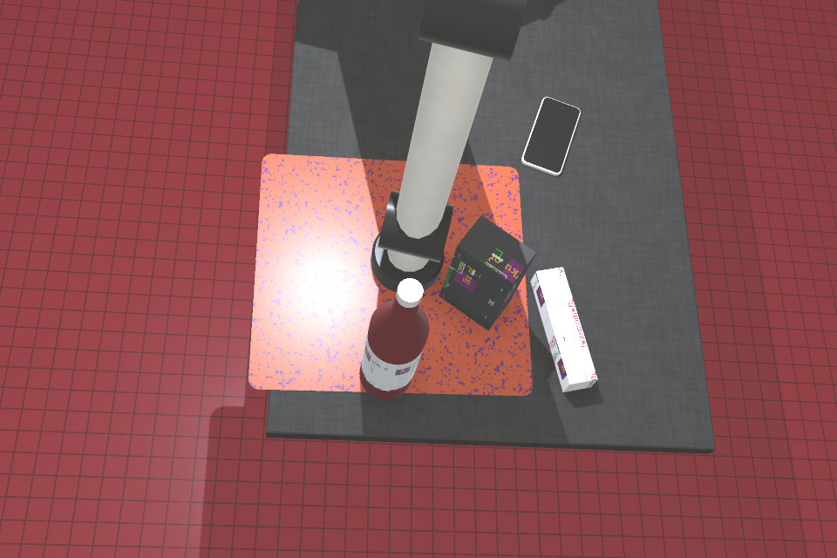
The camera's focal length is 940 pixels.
camera range to the bottle near <394, 343> ... 3.8 feet
estimated depth of the box near <563, 330> ... 4.5 feet
the phone near <551, 136> camera range ... 5.1 feet
camera depth of the surface at <500, 430> ... 4.4 feet
